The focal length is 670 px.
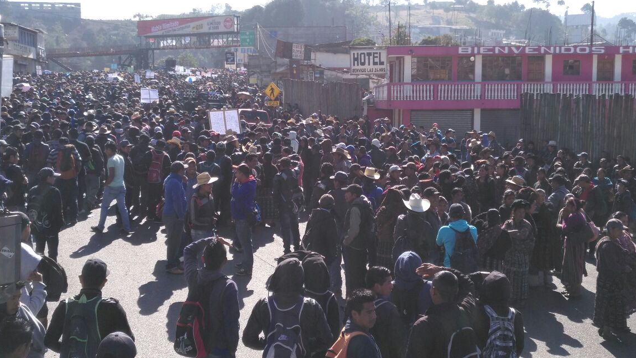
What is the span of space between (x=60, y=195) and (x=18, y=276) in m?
5.89

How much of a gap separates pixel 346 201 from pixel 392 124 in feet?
70.5

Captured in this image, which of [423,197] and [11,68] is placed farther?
[423,197]

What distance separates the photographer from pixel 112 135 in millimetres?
15646

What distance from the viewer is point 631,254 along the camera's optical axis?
24.9 feet

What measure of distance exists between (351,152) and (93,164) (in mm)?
5336

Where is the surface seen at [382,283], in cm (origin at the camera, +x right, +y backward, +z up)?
(49, -508, -79)

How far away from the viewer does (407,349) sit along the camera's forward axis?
4711mm

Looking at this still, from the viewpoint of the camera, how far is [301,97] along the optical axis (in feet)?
112

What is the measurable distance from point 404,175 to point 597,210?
10.7 feet

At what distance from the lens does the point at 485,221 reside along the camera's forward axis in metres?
8.39

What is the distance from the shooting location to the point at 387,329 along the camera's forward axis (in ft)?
15.8

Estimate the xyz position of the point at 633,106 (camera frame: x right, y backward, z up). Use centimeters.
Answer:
(812, -1722, 188)

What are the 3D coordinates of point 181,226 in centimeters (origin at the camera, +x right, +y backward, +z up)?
(-201, -985, -70)

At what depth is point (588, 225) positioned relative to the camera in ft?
29.6

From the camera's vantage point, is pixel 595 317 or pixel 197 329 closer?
pixel 197 329

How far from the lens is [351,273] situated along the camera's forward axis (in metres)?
8.13

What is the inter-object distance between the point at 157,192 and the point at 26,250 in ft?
24.6

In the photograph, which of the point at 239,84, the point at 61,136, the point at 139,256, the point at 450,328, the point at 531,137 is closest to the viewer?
the point at 450,328

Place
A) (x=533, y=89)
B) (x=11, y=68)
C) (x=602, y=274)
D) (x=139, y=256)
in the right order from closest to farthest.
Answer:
(x=11, y=68)
(x=602, y=274)
(x=139, y=256)
(x=533, y=89)

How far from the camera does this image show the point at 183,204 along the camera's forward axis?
31.8 ft

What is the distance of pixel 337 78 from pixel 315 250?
126 feet

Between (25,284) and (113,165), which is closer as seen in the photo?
(25,284)
